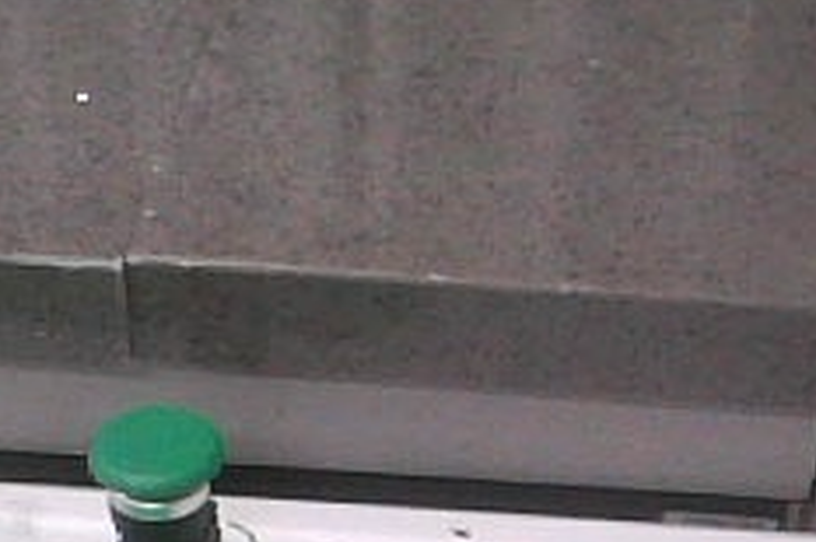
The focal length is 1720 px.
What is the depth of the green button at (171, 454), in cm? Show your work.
Physical size ≈ 3.7 cm
Opposite edges: (89, 454), (222, 454)
Size in the image = 222 - 89 = 133 px
Depth = focal length × physical size / size in the image = 1720 × 3.7 / 133 = 47.8 cm
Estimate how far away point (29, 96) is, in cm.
62.0
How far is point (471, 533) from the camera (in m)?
0.574
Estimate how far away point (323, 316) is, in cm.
53.6
